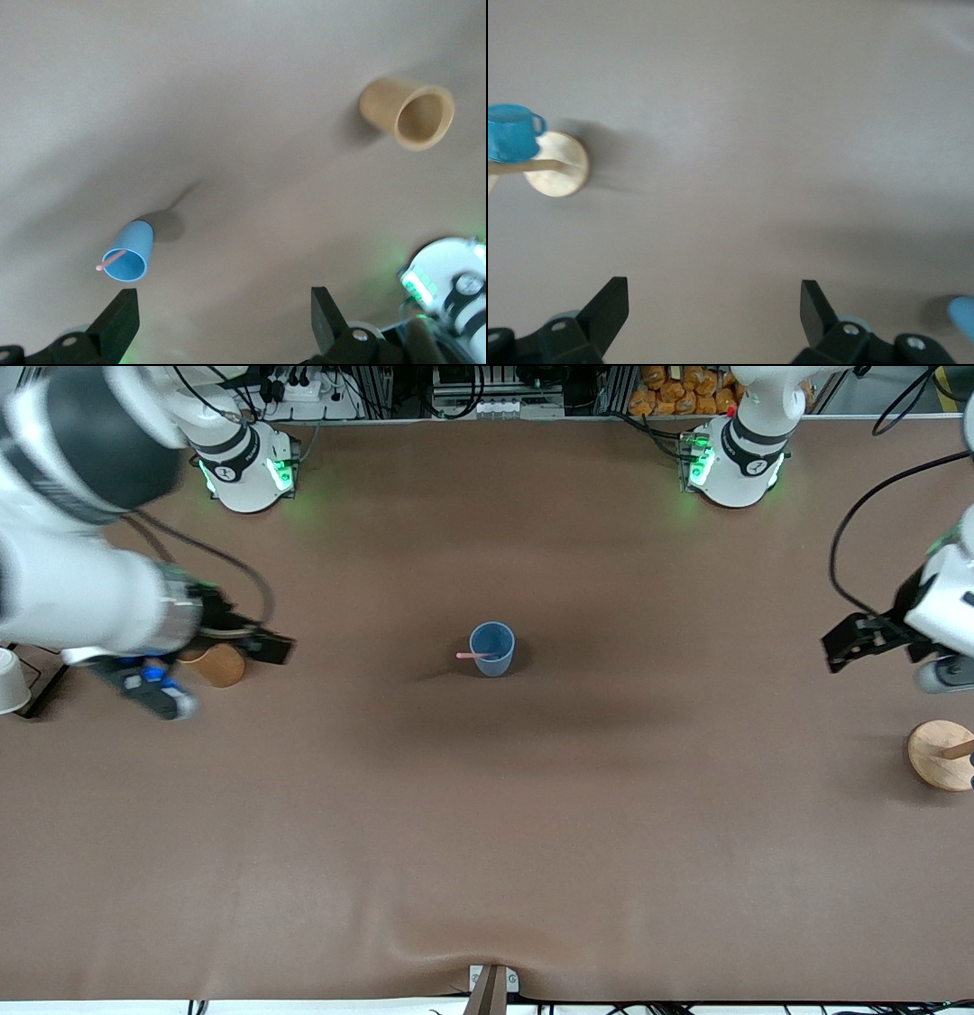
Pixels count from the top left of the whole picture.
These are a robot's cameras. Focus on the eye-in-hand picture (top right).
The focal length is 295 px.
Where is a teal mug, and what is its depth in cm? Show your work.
Pixel: (511, 130)
Opposite edges: (517, 104), (517, 162)
Size in pixels = 162 − 104 = 58 px
Actual size ≈ 8.9 cm
Depth = focal length × actual size / size in pixels = 295 × 8.9 / 58 = 45.3 cm
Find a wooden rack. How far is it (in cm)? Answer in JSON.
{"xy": [558, 163], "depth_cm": 57.2}
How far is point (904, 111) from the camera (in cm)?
53.0
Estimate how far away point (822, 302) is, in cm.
12.4
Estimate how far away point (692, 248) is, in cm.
58.9
